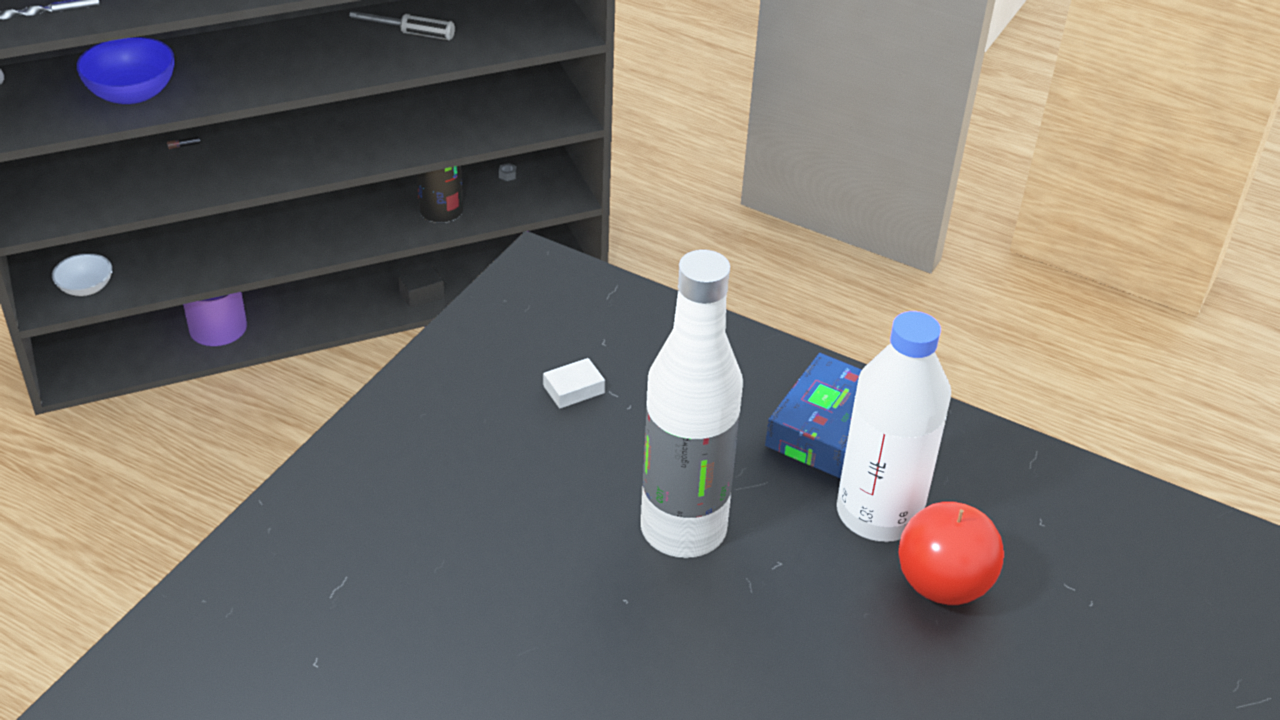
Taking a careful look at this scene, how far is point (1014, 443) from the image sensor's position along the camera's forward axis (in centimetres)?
116.7

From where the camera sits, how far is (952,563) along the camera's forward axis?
1.013 m

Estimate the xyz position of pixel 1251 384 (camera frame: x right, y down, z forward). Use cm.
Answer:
(93.9, 3.8, 242.7)

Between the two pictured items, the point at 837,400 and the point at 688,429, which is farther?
the point at 837,400

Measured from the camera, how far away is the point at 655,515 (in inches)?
41.74

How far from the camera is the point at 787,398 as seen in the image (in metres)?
1.153

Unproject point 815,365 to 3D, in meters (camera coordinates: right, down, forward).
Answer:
(0.131, 0.004, 1.180)

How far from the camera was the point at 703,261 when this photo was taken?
37.18 inches

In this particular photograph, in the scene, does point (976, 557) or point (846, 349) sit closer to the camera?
point (976, 557)

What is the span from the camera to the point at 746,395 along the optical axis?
119.5 centimetres

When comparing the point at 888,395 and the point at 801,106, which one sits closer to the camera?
the point at 888,395

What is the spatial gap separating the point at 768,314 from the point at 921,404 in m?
1.503

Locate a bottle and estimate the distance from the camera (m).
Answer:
(895, 432), 1.022 m

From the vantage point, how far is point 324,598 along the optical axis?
3.408 ft

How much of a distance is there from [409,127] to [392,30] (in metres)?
0.149

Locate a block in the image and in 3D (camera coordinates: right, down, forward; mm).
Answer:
(574, 383), at (-49, 18, 1177)

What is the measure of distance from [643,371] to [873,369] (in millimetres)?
239

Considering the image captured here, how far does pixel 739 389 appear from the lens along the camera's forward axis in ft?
3.268

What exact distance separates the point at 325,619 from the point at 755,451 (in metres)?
0.331
